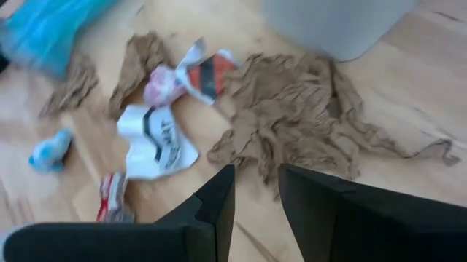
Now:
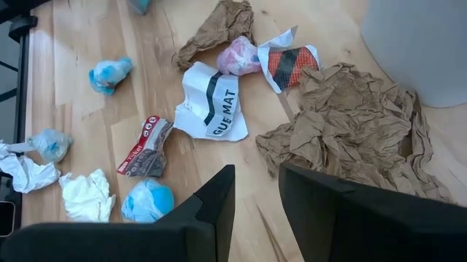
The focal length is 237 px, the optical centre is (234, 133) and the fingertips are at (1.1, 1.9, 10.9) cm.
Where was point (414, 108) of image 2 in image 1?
[331, 69]
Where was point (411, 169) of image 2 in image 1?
[349, 126]
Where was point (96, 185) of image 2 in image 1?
out of view
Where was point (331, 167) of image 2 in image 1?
[276, 155]
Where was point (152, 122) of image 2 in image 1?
[107, 181]
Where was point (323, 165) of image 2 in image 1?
[267, 158]
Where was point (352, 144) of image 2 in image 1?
[292, 124]
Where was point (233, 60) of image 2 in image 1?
[157, 91]
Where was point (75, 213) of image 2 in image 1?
out of view
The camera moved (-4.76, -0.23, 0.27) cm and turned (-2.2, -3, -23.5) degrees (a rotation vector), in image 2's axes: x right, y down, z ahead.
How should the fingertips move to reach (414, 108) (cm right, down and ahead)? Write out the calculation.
Match in image 1: (331, 69)
Lens distortion: small
With the camera's turn undone = (331, 69) rotated by (2.2, 3, 23.5) degrees = (366, 106)
Parallax in x = 366 - 414 = -48 px
Pixels from centre = 366 - 234 = 132 px
Depth = (focal length * move right - pixels from centre * move ahead) / parallax = (237 * (-4.76) - 132 * 0.27) / (-48) = (-1128.12 - 35.64) / (-48) = -1163.76 / (-48) = 24.2 cm
Right of the camera ~ 18.6 cm
Down from the camera ~ -2.5 cm
From the fingertips = (right, down, depth) - fingertips = (18.6, -2.5, 24.2) - (1.1, 1.9, 10.9) = (17.5, -4.4, 13.3) cm
Between the fingers? no
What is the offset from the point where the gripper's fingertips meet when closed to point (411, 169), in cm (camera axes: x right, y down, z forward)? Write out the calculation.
Match in image 1: (349, 126)
Lens distortion: small
With the camera's turn undone = (349, 126) rotated by (2.2, 3, 23.5) degrees = (359, 167)
Parallax in x = 359 - 411 = -52 px
Pixels from centre = 359 - 234 = 125 px
Depth = (focal length * move right - pixels from centre * move ahead) / parallax = (237 * (-4.76) - 125 * 0.27) / (-52) = (-1128.12 - 33.75) / (-52) = -1161.87 / (-52) = 22.3 cm
Right of the camera ~ 16.8 cm
Down from the camera ~ 3.5 cm
From the fingertips = (right, down, depth) - fingertips = (16.8, 3.5, 22.3) - (1.1, 1.9, 10.9) = (15.7, 1.6, 11.4) cm
Between the fingers? no
